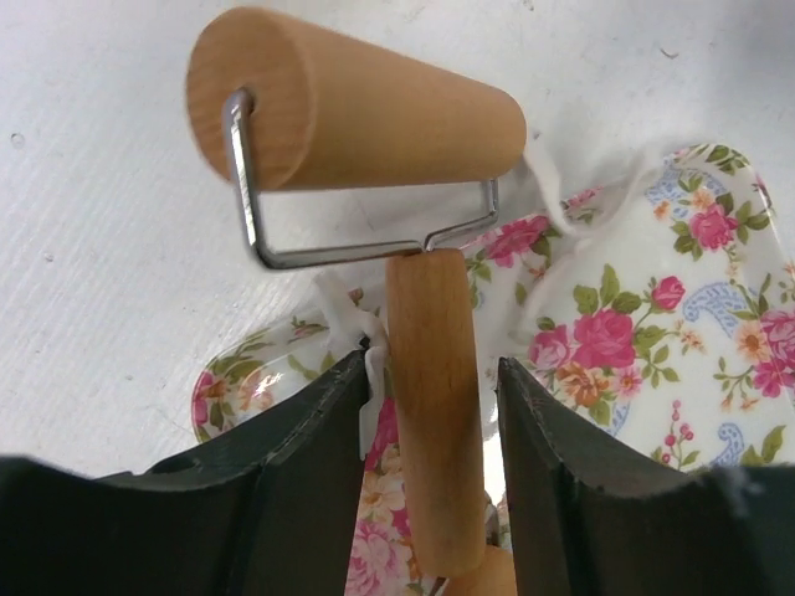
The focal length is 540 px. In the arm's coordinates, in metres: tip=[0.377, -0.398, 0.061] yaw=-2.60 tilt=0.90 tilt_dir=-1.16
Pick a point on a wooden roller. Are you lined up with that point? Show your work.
Wooden roller: pixel (368, 118)
Spot straight below the gripper: (433, 365)
Offset right in the image ≈ -0.018 m
Offset up in the image ≈ 0.051 m
Image right, in the arm's axes = (cos(yaw), sin(yaw)) = (cos(-2.60), sin(-2.60)) = (-0.857, -0.516)
Image up, in the arm's axes = (-sin(yaw), cos(yaw)) = (0.516, -0.857)
Move = offset right × image right + offset up × image up = -0.018 × (-0.857, -0.516) + 0.051 × (0.516, -0.857) = (0.042, -0.034) m
Target = tip + move = (0.377, -0.398) + (0.042, -0.034) = (0.419, -0.432) m
Distance to move = √(0.042² + (-0.034)²) = 0.054 m
Lined up (within 0.02 m)? 0.054 ≥ 0.02, so no
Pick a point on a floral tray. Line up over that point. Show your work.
Floral tray: pixel (665, 338)
Spot straight below the gripper: (433, 365)
Offset right in the image ≈ 0.094 m
Offset up in the image ≈ 0.005 m
Image right, in the arm's axes = (cos(yaw), sin(yaw)) = (cos(-2.60), sin(-2.60)) = (-0.857, -0.516)
Image up, in the arm's axes = (-sin(yaw), cos(yaw)) = (0.516, -0.857)
Move = offset right × image right + offset up × image up = 0.094 × (-0.857, -0.516) + 0.005 × (0.516, -0.857) = (-0.078, -0.053) m
Target = tip + move = (0.377, -0.398) + (-0.078, -0.053) = (0.299, -0.451) m
Distance to move = √((-0.078)² + (-0.053)²) = 0.094 m
Already lined up (within 0.02 m)? 0.094 ≥ 0.02, so no
